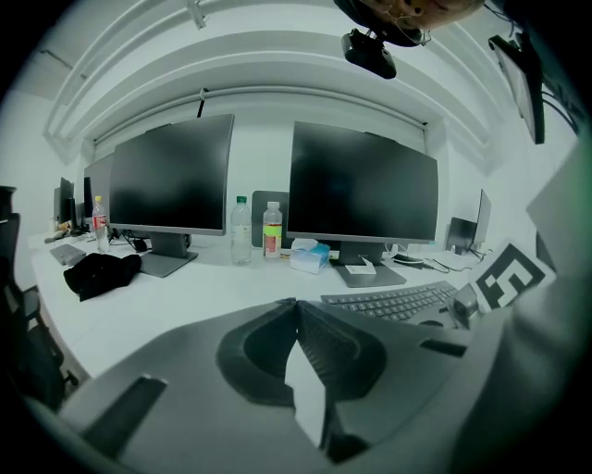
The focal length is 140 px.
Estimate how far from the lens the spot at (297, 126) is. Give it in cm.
31.6 cm

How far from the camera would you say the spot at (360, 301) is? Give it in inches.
9.6 in

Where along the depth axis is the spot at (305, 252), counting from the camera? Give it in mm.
415 mm

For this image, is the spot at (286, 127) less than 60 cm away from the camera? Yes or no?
no

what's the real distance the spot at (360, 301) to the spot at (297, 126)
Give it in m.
0.442 m

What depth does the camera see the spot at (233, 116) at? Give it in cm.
27.5 cm

